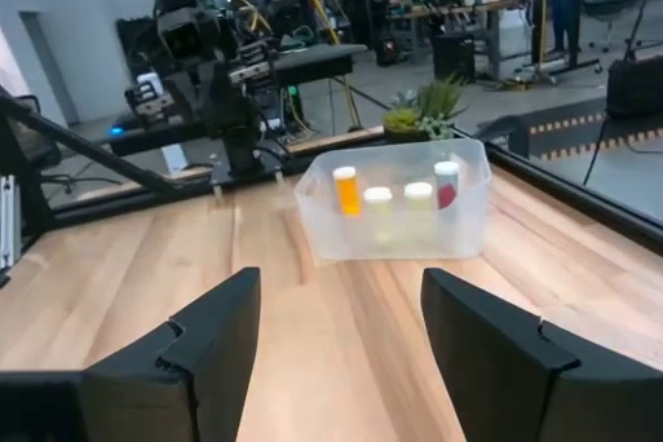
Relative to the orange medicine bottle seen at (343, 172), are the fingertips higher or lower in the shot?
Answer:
Lower.
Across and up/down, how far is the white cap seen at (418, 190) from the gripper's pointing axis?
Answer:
Right 103 mm / down 75 mm.
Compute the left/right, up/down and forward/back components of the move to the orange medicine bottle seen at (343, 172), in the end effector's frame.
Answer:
Right 34 mm / down 81 mm / forward 404 mm.
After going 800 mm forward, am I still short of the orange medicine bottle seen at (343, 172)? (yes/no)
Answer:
No.
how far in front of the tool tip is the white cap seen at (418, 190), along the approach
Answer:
314 mm.
